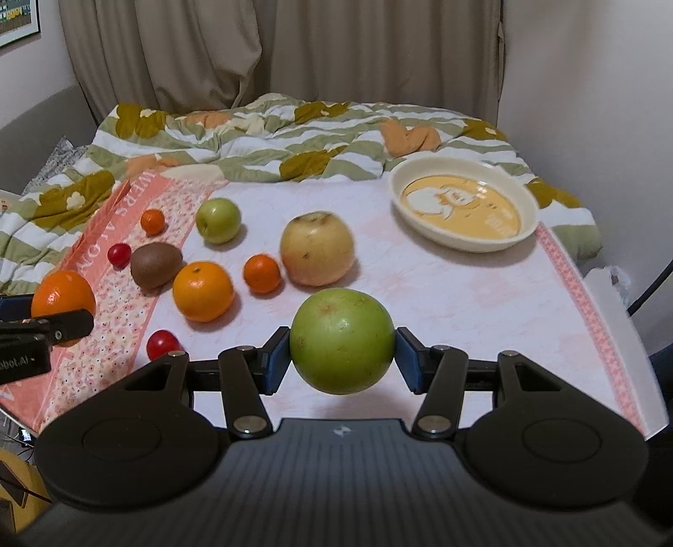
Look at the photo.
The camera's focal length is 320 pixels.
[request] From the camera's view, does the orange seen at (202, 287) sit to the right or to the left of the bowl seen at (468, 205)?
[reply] left
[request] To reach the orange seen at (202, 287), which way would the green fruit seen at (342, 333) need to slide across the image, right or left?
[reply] left
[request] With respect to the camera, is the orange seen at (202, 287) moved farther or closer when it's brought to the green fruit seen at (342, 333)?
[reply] closer
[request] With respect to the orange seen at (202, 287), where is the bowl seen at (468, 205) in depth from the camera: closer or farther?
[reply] farther
